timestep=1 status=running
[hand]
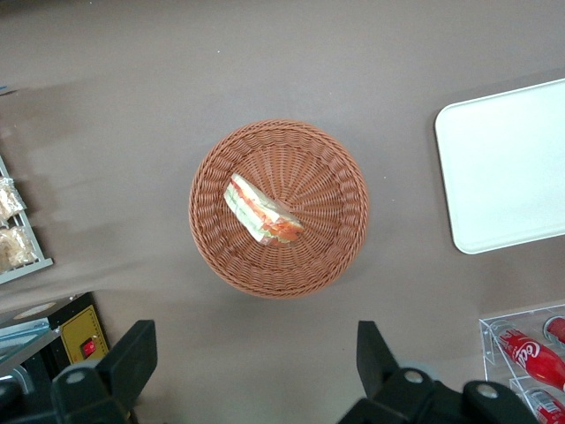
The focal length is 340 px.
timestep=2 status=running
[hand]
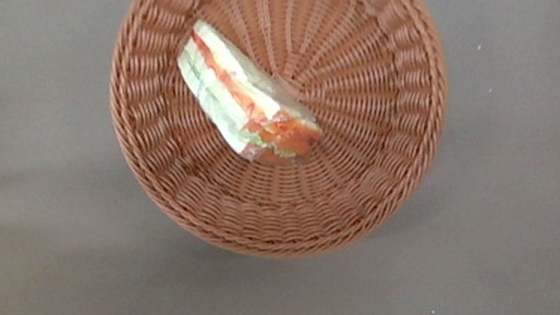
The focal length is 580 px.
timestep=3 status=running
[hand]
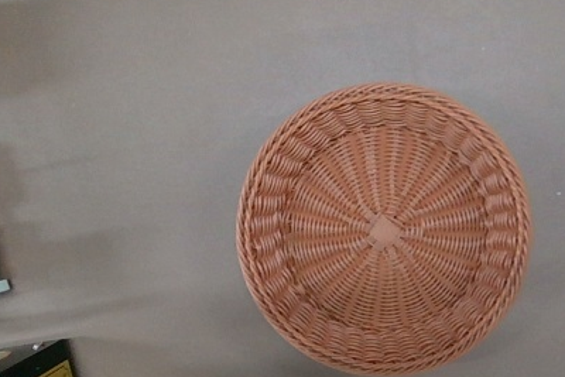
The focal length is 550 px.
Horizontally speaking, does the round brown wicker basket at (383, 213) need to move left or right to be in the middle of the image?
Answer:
left
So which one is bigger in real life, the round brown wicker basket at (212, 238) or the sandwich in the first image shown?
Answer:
round brown wicker basket
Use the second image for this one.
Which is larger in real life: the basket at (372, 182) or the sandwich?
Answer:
basket
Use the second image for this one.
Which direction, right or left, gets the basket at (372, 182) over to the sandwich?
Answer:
left
